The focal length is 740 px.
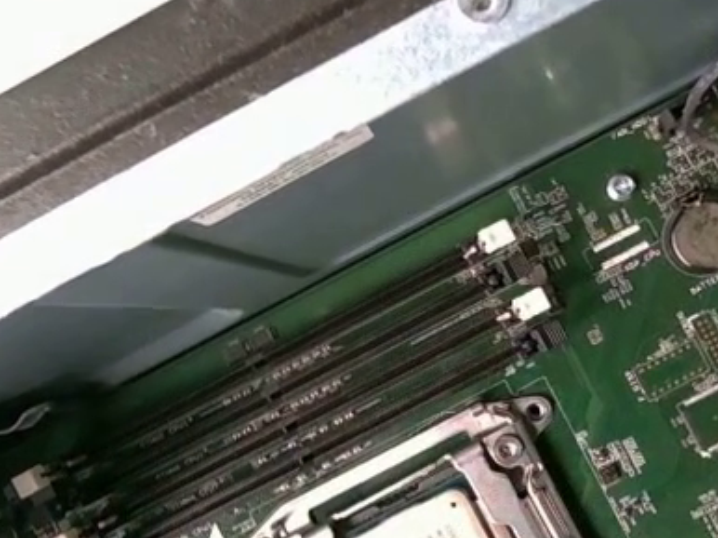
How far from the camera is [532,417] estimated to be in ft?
0.69

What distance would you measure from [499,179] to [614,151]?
35 mm

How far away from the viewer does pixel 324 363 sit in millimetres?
218

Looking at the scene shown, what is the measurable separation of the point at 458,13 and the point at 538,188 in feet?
0.49

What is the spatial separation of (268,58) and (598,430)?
16.9 centimetres

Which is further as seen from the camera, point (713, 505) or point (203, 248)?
point (713, 505)

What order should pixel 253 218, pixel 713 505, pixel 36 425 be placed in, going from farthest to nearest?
pixel 36 425 → pixel 713 505 → pixel 253 218

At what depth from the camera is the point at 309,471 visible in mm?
218

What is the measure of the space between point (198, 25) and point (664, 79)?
156mm

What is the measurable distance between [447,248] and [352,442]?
2.49 inches

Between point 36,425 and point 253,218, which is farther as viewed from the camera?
point 36,425

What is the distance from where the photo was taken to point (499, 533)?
0.20m

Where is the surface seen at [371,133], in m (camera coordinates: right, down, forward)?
(0.002, -0.021, 0.116)

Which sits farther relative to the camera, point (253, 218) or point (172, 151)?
point (253, 218)

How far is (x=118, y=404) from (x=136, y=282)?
10.7 centimetres

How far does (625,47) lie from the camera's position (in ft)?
0.45

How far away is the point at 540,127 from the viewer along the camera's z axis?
6.87 inches

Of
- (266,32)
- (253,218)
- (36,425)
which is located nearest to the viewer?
(266,32)

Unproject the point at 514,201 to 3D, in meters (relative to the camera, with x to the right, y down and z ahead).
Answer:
(0.046, -0.020, 0.213)

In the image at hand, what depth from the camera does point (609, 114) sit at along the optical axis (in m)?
0.20

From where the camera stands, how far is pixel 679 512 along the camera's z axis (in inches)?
7.89

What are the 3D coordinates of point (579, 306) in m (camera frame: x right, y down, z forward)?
(0.064, 0.011, 0.209)

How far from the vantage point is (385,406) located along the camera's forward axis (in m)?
0.21
